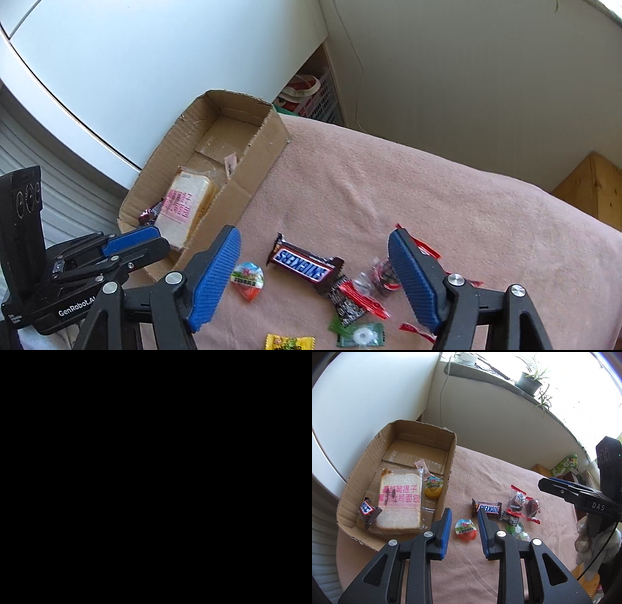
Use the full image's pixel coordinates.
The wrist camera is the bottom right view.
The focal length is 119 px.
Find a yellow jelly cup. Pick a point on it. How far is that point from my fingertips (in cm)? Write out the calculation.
Where the fingertips would meet: pixel (464, 512), depth ≈ 13.1 cm
Yellow jelly cup: pixel (433, 490), depth ≈ 22.0 cm
Forward = object depth − fingertip depth = 22.0 − 13.1 = 8.9 cm
Right of the fingertips ≈ -5.8 cm
Down from the fingertips ≈ -1.8 cm
Distance = √(forward² + right² + down²) = √(8.9² + (-5.8)² + (-1.8)²) = 10.8 cm
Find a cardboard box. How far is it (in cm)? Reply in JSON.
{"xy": [450, 460], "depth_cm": 23.1}
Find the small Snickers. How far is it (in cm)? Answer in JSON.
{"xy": [367, 508], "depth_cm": 13.2}
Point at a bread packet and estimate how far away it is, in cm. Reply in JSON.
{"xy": [399, 503], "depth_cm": 16.5}
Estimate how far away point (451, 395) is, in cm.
52.3
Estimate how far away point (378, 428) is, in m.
0.235
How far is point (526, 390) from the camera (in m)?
0.459
